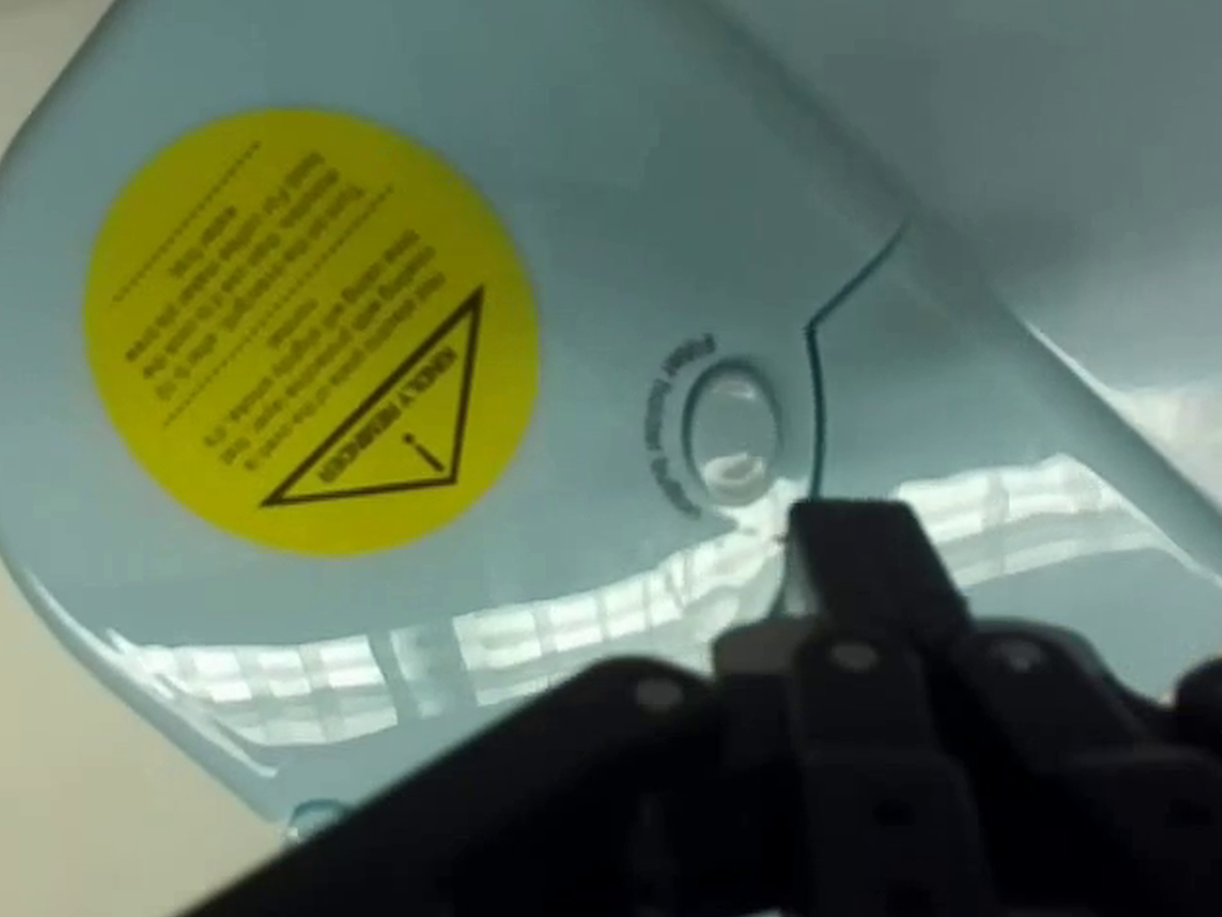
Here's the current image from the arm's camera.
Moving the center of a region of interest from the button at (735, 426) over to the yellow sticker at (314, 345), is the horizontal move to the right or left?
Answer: Left
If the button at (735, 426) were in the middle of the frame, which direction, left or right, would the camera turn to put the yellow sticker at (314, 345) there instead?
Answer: Left
